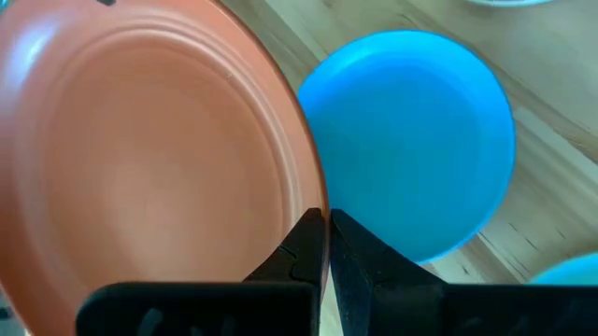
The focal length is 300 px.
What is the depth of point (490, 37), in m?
0.239
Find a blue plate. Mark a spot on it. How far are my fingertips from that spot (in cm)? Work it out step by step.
Where the fingertips would meet: at (329, 223), depth ≈ 11.0 cm
Blue plate: at (404, 99), depth ≈ 27.0 cm
Forward = object depth − fingertip depth = 27.0 − 11.0 = 16.0 cm
Right of the fingertips ≈ 8.2 cm
Down from the fingertips ≈ -8.3 cm
Total distance = √(forward² + right² + down²) = √(16.0² + 8.2² + (-8.3)²) = 19.8 cm
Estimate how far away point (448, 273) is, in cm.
24.7
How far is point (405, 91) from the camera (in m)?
0.269
